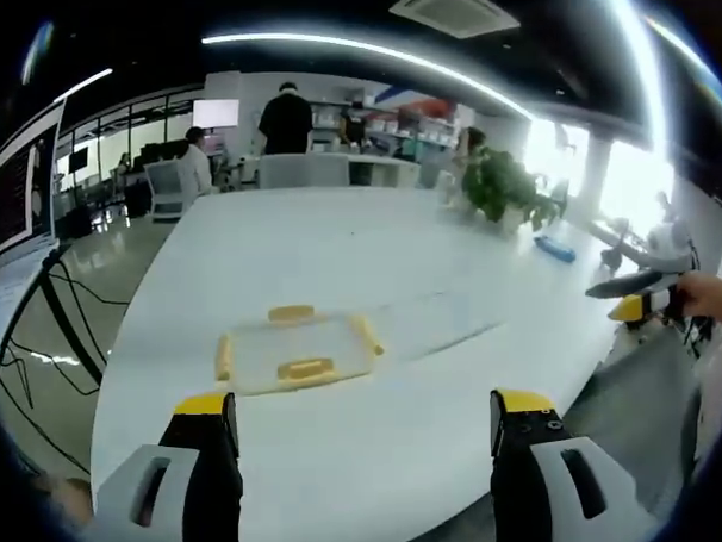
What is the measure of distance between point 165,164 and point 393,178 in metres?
2.724

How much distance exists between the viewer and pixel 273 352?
11.35 inches

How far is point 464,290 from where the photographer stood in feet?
1.497

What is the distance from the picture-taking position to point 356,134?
386.1 cm

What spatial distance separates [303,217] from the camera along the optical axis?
0.720 m

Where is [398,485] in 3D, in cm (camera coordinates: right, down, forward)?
(3.3, 19.0, 16.2)

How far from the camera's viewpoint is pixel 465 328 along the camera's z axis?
14.22 inches

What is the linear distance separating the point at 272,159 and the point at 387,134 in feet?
13.438

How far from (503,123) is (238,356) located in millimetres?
6250

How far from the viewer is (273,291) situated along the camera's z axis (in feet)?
1.305

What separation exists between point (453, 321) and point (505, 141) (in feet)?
19.288

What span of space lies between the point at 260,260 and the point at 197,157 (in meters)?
1.796

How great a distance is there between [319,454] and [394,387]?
115mm

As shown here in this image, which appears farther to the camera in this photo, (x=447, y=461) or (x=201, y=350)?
(x=201, y=350)

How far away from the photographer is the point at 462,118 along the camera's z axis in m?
4.645

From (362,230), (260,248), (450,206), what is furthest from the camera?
(450,206)

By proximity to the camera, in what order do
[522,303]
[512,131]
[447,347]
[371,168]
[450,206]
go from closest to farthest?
[447,347], [522,303], [450,206], [371,168], [512,131]

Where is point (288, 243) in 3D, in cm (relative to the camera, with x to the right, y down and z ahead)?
(-16.4, -6.2, 55.7)

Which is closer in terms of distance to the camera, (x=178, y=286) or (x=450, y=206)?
(x=178, y=286)

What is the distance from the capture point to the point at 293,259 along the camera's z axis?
49.7 centimetres

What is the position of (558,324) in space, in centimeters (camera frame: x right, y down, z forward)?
(38.6, 10.3, 37.6)

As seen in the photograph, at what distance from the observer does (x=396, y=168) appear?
10.326ft

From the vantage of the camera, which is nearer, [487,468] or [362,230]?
[487,468]
